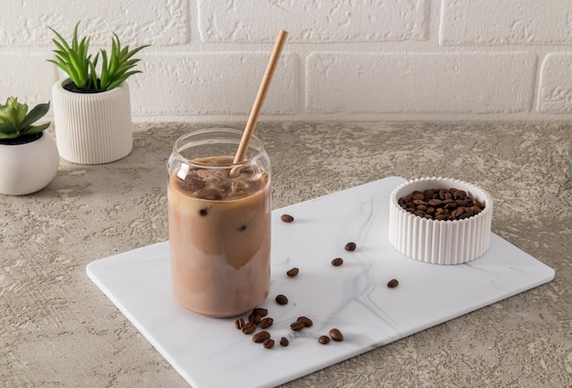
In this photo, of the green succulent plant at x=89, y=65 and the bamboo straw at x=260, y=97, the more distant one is the green succulent plant.
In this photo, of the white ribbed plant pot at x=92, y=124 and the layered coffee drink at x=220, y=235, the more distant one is the white ribbed plant pot.
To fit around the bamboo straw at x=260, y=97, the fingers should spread 6 millimeters.
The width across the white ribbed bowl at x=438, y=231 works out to 81 millimeters.
